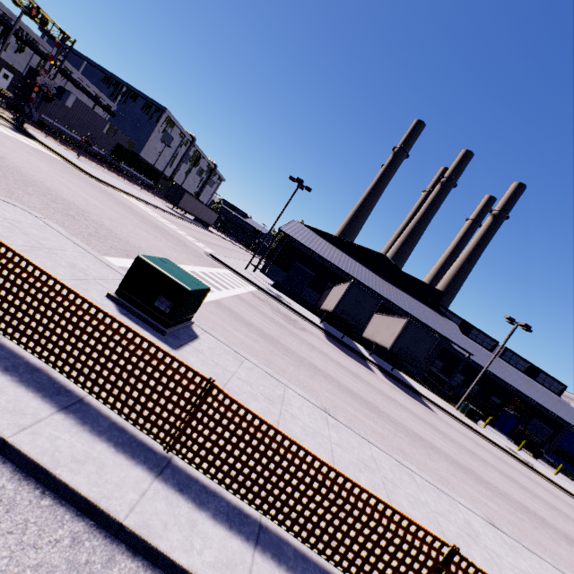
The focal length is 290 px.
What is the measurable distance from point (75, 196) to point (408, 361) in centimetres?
2261

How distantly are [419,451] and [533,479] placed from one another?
16.2m

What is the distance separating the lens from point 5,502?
2248 millimetres

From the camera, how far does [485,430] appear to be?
2553 centimetres

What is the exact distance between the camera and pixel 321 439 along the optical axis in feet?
19.4

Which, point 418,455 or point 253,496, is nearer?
point 253,496

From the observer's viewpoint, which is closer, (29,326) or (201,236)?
(29,326)

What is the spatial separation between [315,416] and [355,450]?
111 centimetres

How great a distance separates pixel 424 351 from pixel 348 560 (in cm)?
1998

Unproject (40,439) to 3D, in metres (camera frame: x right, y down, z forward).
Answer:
(-2.30, 1.42, 2.68)

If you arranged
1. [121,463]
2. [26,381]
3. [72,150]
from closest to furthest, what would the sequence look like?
[121,463], [26,381], [72,150]

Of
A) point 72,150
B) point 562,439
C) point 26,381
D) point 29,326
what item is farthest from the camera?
point 562,439

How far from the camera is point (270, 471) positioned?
3.29 m

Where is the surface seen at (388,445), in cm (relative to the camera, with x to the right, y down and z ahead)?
(310, 483, 875)

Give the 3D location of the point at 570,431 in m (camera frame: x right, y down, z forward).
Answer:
(40.12, 20.47, 40.56)

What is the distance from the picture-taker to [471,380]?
41562mm

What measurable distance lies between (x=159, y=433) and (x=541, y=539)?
13008mm

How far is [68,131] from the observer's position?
35.7m

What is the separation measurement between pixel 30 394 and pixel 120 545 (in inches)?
69.9

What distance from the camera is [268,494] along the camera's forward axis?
3309 mm

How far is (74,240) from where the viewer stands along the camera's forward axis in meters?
7.76

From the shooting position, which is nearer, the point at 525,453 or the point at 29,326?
the point at 29,326

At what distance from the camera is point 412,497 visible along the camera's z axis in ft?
19.7
